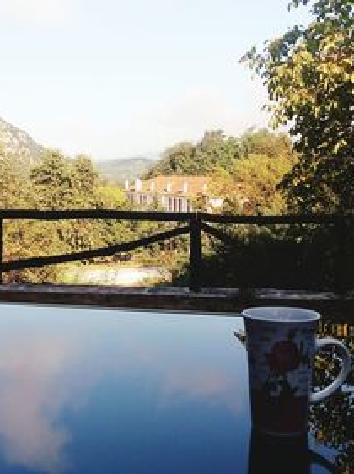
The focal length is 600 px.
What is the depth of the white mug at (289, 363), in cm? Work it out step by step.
Endpoints: (292, 306), (292, 436)
Physical size ≈ 22.3 cm
Size in pixels = 436 - 306 = 130 px
Depth = focal length * physical size / size in pixels = 600 * 22.3 / 130 = 102.9 cm
